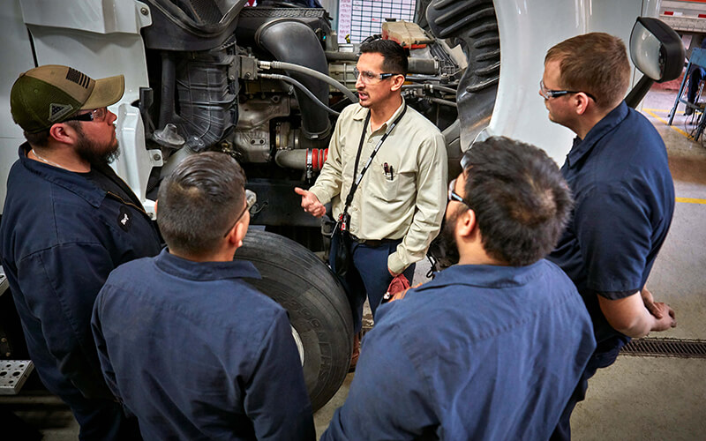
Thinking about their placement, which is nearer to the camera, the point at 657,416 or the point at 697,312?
the point at 657,416

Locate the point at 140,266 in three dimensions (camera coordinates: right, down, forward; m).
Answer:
(-0.50, 0.11, 1.12)

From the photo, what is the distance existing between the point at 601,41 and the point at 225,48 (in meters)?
1.66

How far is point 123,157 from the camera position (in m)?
1.95

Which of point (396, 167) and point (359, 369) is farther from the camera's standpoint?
point (396, 167)

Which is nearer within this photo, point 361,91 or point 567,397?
point 567,397

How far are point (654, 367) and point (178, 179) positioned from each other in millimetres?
2908

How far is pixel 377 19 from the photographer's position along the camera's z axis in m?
7.29

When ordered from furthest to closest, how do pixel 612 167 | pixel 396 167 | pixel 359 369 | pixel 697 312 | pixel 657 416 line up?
pixel 697 312 → pixel 657 416 → pixel 396 167 → pixel 612 167 → pixel 359 369

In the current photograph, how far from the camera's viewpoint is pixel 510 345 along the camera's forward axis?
2.99 feet

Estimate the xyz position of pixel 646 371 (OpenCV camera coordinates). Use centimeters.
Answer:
(169, 87, 274)

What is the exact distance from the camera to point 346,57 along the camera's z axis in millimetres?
3191

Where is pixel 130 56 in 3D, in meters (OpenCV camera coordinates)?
(-0.94, -0.69, 2.01)

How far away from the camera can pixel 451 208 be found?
1008 millimetres

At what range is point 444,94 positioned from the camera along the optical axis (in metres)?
2.97

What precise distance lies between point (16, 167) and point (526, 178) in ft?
5.08

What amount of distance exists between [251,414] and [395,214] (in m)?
1.18

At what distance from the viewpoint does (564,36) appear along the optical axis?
1790 millimetres

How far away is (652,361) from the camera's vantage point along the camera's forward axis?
2.82 m

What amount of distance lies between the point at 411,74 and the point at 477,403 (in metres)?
2.56

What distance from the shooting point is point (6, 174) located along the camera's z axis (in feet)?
6.55

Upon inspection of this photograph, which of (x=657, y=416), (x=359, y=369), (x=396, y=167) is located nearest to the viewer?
(x=359, y=369)

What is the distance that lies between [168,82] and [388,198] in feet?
3.82
